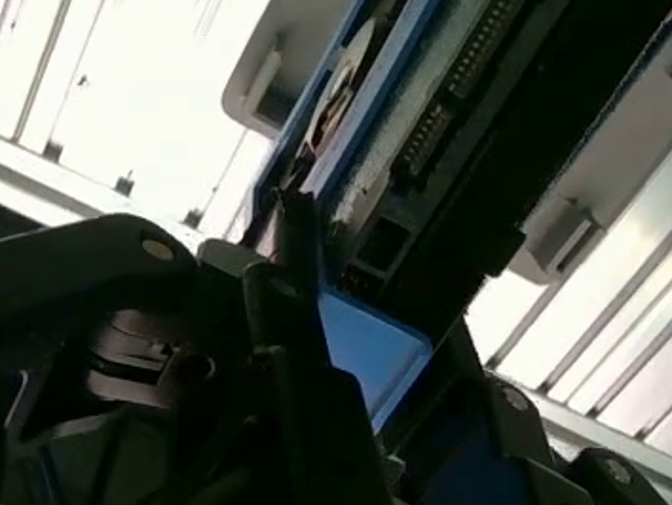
**Compute the depth of point (519, 272) in camera coordinates. (in cm) No need to be exact. Format: JSON**
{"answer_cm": 42}

**What's the depth of the disk near (464, 80) in this frame? (in cm) No need to be exact. Format: JSON**
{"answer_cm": 11}

**camera to point (576, 168) longer than camera to point (111, 416)? Format: JSON**
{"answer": true}

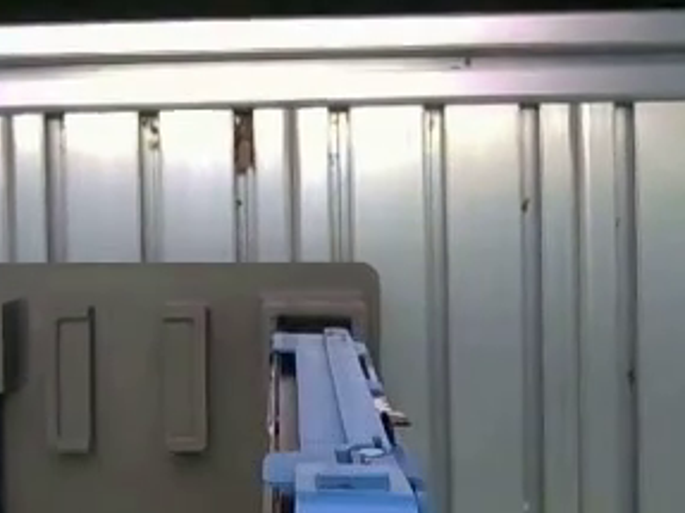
**Compute the depth of the fixture near (101, 466) in camera coordinates. (in cm) No need to be exact. Format: JSON**
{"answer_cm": 39}

**What's the depth of point (77, 58) in this frame? (in cm) No need to be exact. Format: JSON**
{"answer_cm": 39}

